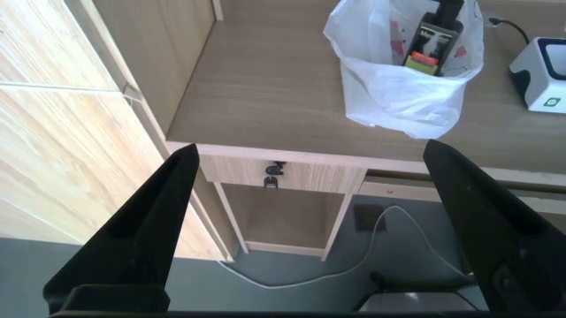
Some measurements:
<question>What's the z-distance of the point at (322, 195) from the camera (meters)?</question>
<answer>1.020</answer>
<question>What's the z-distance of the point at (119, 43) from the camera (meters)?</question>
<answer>0.312</answer>
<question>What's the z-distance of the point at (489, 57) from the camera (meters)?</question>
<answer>0.545</answer>
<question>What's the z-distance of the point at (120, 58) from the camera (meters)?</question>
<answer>0.320</answer>
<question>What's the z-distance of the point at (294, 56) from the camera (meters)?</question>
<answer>0.541</answer>
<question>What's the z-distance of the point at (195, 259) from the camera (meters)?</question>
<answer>1.025</answer>
